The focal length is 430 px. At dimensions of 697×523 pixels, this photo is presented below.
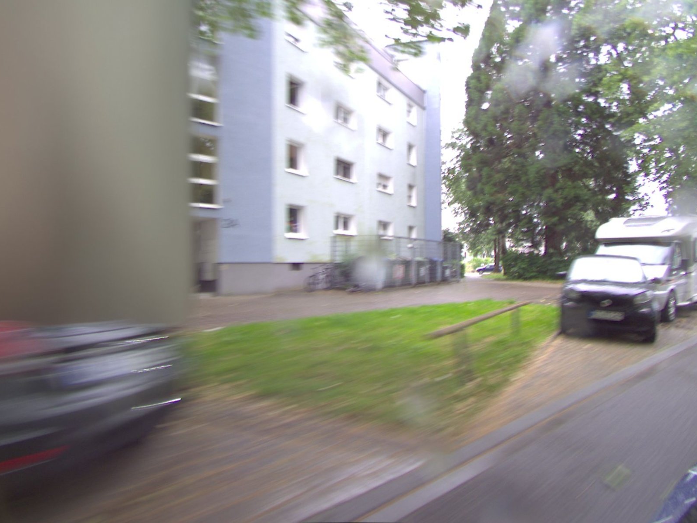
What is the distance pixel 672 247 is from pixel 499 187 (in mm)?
16639

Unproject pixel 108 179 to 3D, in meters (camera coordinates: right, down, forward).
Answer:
(-7.49, -2.47, 13.62)

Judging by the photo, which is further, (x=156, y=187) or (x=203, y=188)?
(x=203, y=188)

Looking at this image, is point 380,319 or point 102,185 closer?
point 380,319

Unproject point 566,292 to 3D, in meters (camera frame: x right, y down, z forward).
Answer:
(4.28, 0.58, 8.40)

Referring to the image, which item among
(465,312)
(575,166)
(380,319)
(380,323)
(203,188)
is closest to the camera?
(380,323)

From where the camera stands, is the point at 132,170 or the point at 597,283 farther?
the point at 132,170

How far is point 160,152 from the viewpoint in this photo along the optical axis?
13.7m

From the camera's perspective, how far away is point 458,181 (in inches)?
1722

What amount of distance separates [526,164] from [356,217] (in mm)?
10554

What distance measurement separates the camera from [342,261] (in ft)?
63.0

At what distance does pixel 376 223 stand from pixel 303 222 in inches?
263

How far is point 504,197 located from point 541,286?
23.6ft

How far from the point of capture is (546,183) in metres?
24.6

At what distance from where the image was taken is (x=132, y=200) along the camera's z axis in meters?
14.1

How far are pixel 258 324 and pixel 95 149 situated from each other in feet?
29.0

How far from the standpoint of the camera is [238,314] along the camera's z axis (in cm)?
1078

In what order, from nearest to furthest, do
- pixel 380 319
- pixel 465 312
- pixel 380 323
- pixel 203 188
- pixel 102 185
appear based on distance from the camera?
pixel 380 323, pixel 380 319, pixel 465 312, pixel 102 185, pixel 203 188

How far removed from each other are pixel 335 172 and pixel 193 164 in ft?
22.5

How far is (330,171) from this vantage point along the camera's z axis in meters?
21.3

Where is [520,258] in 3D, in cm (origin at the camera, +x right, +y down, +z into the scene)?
(1096, -19, 2729)

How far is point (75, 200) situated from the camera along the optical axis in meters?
13.5

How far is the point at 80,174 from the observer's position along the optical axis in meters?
13.1
